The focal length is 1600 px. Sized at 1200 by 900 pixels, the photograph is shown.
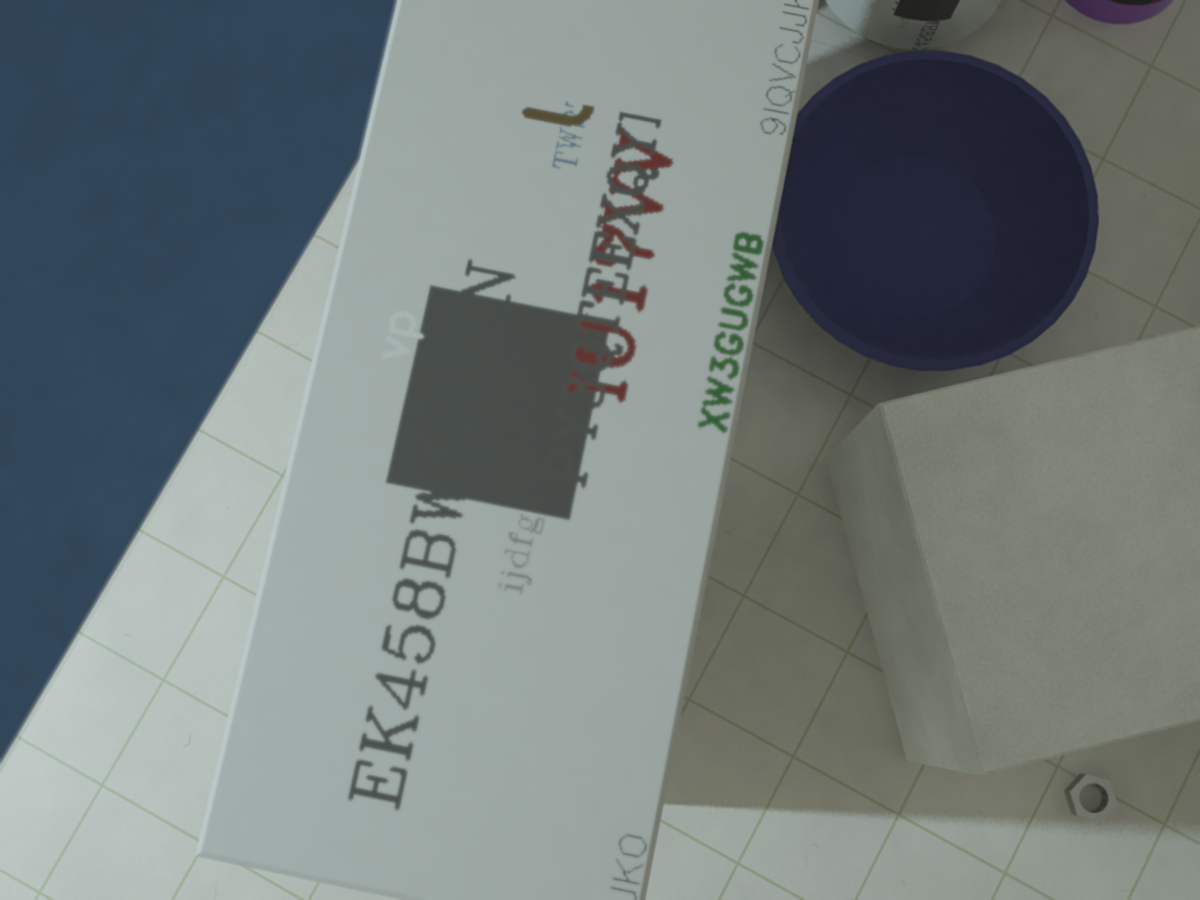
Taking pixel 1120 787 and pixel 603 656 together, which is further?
pixel 1120 787

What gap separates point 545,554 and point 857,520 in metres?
0.283

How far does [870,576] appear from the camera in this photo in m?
0.480

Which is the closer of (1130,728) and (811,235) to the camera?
(1130,728)

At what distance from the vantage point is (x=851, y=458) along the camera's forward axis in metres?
0.466

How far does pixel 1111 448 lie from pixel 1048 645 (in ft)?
0.176

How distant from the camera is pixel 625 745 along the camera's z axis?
206mm

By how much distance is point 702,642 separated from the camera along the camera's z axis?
1.638 ft

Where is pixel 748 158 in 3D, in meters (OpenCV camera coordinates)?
(0.020, -0.040, 0.218)

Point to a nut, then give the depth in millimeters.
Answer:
[1105, 797], 488 millimeters

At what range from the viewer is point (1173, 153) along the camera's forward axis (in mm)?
524

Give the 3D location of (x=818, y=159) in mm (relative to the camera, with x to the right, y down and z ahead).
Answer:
(70, -93, 509)

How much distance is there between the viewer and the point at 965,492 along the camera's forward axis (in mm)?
408

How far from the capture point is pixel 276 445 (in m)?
0.508

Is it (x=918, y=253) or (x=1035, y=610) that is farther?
(x=918, y=253)

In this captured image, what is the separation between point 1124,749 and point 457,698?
1.132ft

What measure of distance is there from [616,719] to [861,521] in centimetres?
27.8

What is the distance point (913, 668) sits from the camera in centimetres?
45.0
